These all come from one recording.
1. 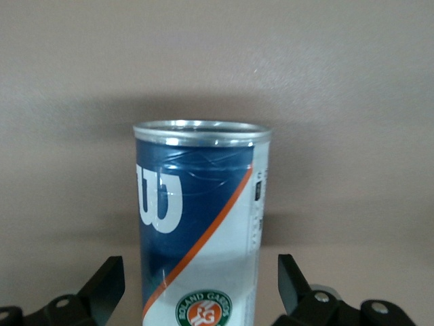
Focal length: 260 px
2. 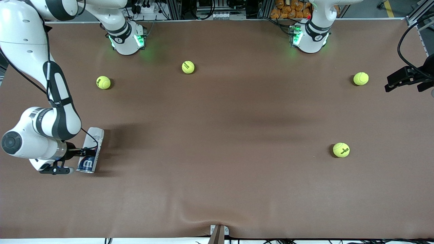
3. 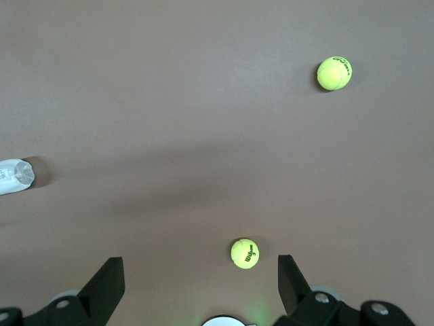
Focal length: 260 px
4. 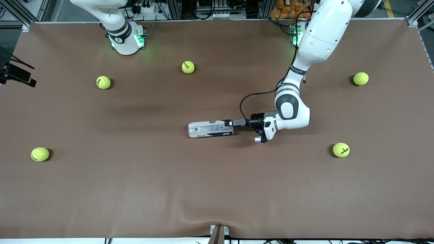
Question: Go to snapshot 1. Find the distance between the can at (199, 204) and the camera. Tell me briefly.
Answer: 119 mm from the camera.

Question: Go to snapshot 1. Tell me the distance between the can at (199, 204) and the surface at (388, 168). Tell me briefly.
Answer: ~145 mm

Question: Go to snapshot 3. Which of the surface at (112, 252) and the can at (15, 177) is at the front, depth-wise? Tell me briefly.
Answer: The can at (15, 177) is the nearer one.

